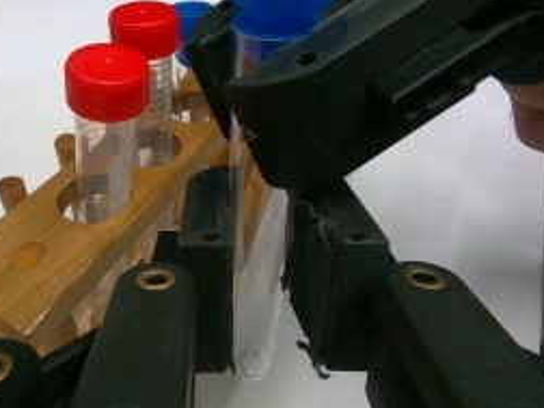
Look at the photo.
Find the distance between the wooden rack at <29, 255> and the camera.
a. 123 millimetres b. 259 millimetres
a.
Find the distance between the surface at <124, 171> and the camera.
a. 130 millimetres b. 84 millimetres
a.
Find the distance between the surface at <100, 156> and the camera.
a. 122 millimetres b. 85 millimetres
a.
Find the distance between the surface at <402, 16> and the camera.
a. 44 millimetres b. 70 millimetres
b.
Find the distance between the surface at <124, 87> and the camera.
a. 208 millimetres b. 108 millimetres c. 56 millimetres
b.
